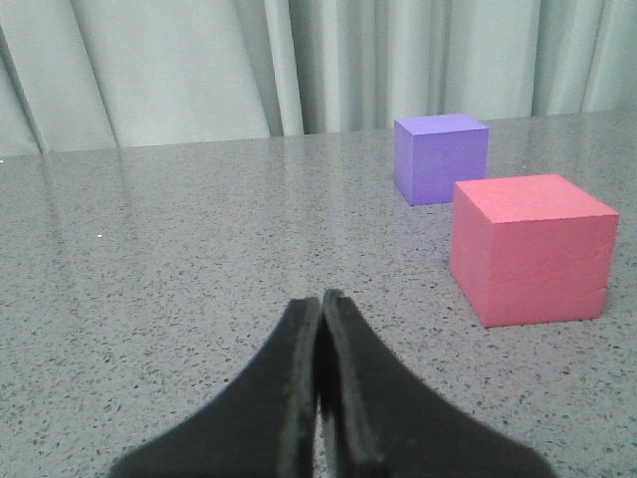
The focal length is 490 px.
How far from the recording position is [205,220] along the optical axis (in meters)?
0.400

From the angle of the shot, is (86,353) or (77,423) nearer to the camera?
(77,423)

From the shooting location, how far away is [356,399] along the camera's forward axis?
73 millimetres

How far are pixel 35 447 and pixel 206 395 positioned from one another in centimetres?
6.9

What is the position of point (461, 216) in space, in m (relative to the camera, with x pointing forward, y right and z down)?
(0.272, 0.079, 0.000)

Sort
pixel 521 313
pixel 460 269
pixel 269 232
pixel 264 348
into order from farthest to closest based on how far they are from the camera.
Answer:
1. pixel 269 232
2. pixel 460 269
3. pixel 521 313
4. pixel 264 348

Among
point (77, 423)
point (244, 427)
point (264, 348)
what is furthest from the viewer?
point (77, 423)

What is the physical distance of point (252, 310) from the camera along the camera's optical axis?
0.277m

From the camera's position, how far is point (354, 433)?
0.220 feet

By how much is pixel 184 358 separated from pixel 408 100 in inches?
19.23

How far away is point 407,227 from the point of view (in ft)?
1.195

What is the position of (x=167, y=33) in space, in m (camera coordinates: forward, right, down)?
(0.581, -0.179, -0.217)

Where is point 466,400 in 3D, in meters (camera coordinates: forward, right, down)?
(0.206, 0.062, 0.077)

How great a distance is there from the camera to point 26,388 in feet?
0.752

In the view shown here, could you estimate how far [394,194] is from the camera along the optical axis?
1.401ft

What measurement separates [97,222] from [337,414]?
38.0 centimetres

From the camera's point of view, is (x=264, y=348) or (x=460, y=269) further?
(x=460, y=269)

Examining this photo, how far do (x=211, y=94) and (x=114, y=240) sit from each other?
0.293m

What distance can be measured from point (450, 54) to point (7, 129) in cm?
57.0

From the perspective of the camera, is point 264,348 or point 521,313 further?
point 521,313

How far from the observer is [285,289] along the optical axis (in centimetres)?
29.5

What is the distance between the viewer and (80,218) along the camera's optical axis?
422mm
